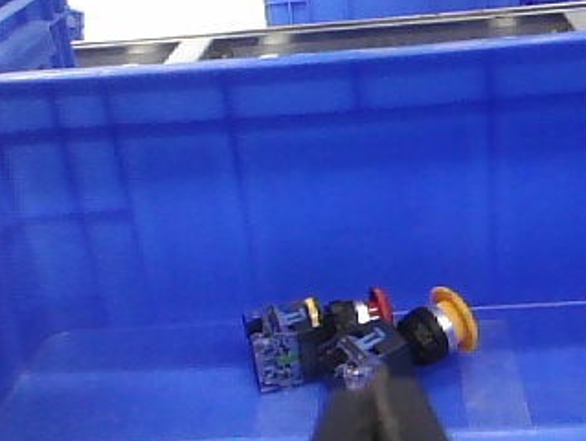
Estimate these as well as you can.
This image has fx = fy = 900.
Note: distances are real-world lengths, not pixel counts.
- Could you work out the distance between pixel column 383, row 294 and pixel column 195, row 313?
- 120 millimeters
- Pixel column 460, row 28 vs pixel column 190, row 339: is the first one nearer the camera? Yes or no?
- No
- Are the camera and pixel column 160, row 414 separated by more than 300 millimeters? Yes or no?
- Yes
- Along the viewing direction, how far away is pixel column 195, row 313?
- 545 millimeters
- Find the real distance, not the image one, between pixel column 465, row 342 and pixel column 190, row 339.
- 164 millimeters
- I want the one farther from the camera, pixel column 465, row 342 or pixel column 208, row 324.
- Pixel column 208, row 324
